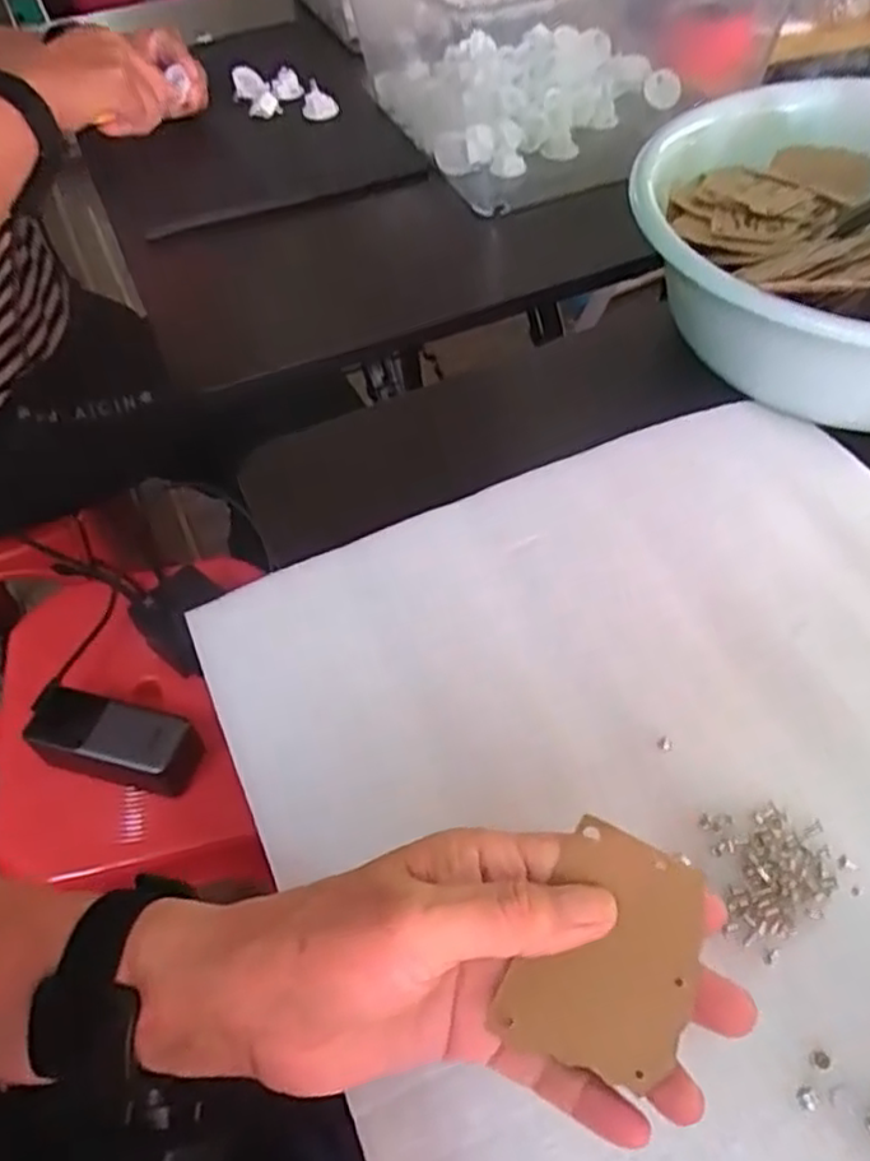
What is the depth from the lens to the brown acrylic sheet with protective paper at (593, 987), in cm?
25.2
